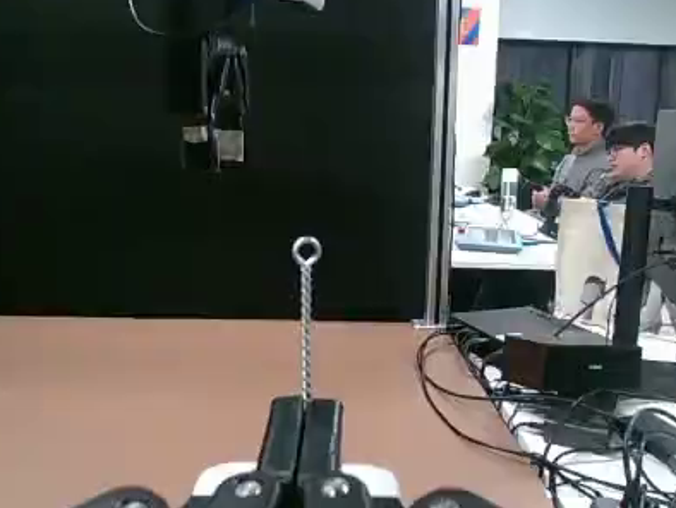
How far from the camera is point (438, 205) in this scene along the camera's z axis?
1.325m

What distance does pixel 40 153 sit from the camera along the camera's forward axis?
1294mm

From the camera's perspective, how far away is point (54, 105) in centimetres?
127.3

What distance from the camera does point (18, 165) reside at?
1.299 m

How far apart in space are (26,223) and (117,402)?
0.531 metres

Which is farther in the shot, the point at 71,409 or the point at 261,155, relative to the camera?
the point at 261,155

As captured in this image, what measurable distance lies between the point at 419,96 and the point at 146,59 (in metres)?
0.531

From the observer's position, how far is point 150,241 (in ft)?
4.388

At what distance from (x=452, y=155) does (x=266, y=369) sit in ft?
1.790

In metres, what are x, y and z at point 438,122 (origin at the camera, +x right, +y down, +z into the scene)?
(0.197, -0.258, 1.285)

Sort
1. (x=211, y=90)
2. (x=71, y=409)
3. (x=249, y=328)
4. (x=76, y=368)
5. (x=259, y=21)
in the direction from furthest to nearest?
1. (x=249, y=328)
2. (x=259, y=21)
3. (x=76, y=368)
4. (x=71, y=409)
5. (x=211, y=90)

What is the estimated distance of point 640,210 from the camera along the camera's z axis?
1.100 metres

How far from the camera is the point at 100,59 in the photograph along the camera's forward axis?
125.4 cm

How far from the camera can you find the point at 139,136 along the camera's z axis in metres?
1.289

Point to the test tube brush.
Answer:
(304, 316)

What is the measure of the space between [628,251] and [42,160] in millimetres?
1105

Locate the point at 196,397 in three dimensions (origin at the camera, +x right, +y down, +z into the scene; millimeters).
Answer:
(-210, 211, 1011)

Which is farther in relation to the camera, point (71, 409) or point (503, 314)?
point (503, 314)
